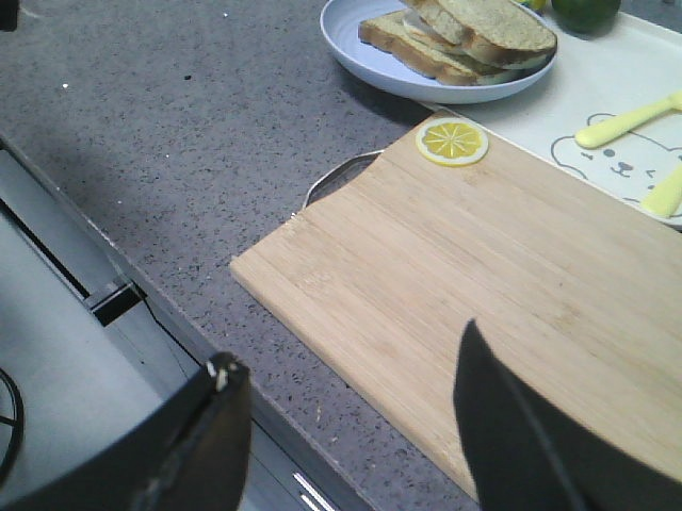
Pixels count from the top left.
Q1. sideways move needed to align with the yellow spoon @ 590,137?
A1. Measured left/right from the fingertips, the yellow spoon @ 590,137 sits 207 mm to the right.

Q2. how much left or right till im lined up with the cutting board @ 567,277
A2. The side offset from the fingertips to the cutting board @ 567,277 works out to 146 mm to the right.

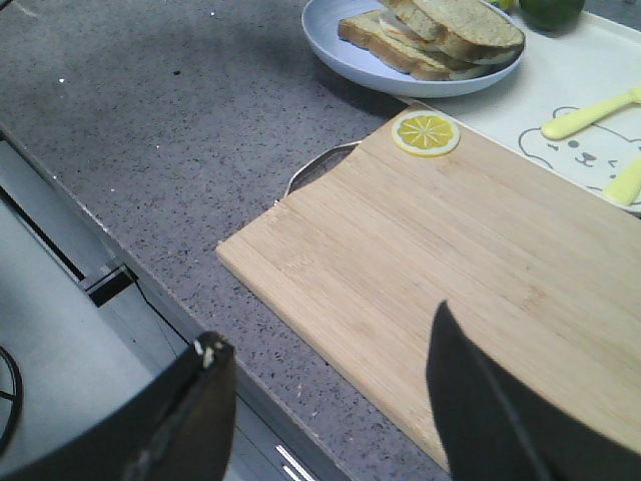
Q3. sideways move needed to align with the cutting board @ 533,261?
A3. Measured left/right from the fingertips, the cutting board @ 533,261 sits 146 mm to the right.

Q4. how much left or right till im lined up with the yellow spoon @ 564,125
A4. The side offset from the fingertips to the yellow spoon @ 564,125 works out to 217 mm to the right.

